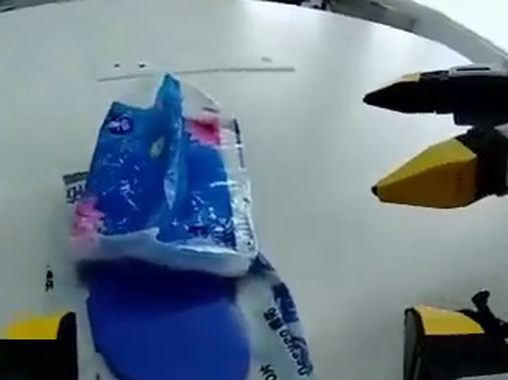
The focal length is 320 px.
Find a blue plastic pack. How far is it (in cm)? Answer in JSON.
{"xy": [164, 200], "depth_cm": 15.5}
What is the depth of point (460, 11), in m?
1.67
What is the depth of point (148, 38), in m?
0.49
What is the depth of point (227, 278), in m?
0.17
